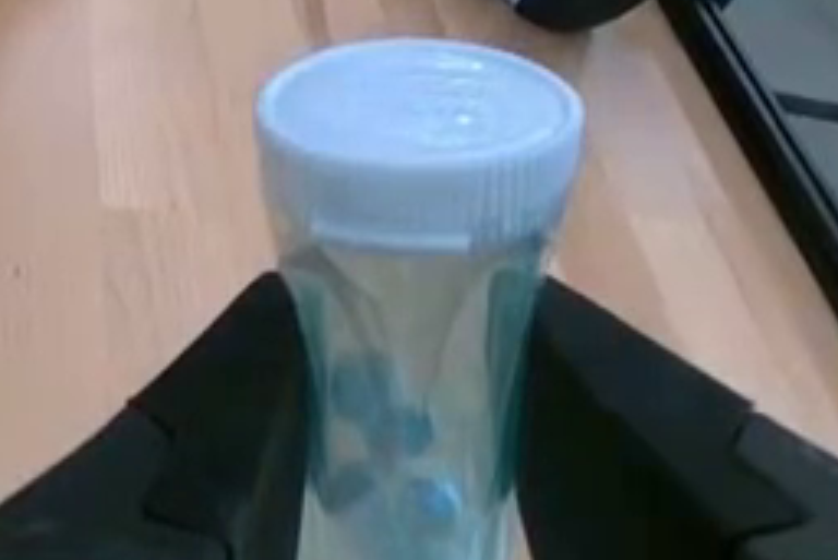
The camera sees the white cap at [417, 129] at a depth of 8 centimeters.
